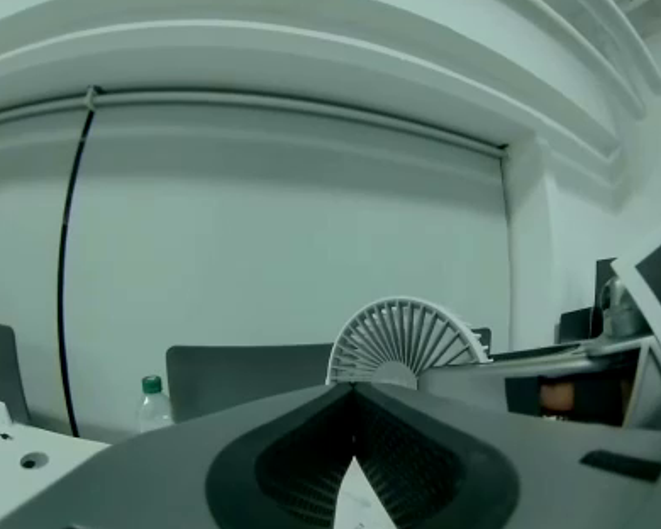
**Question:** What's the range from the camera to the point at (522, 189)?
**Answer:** Looks like 95.7 centimetres.

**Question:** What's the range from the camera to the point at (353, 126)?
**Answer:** Looks like 88.2 centimetres.

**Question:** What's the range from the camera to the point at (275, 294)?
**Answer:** Looks like 78.4 centimetres.

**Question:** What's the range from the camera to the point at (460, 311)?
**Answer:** Looks like 93.0 centimetres.

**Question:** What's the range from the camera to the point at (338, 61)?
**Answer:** Looks like 66.4 centimetres.

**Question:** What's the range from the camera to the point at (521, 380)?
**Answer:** Looks like 8.8 centimetres.

